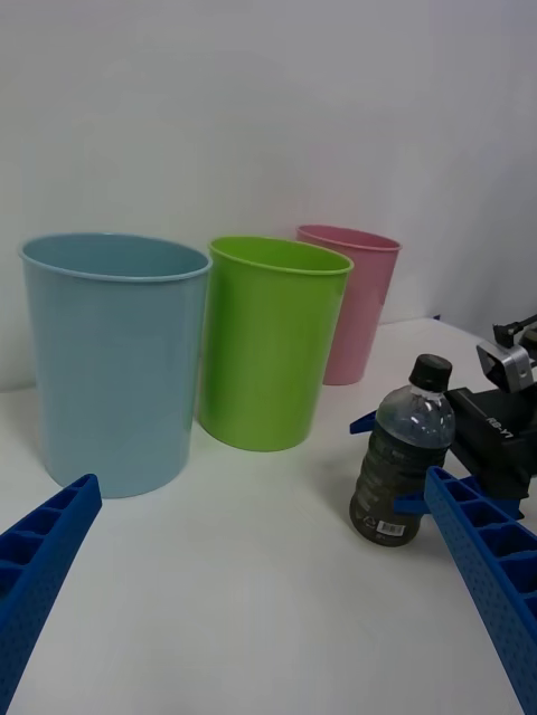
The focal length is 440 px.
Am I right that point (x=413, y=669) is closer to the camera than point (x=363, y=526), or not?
Yes.

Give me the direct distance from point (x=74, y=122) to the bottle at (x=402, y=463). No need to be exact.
18 in.

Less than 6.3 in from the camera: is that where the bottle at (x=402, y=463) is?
No.

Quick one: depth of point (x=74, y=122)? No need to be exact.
17 in.

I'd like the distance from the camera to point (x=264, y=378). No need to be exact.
18 in.

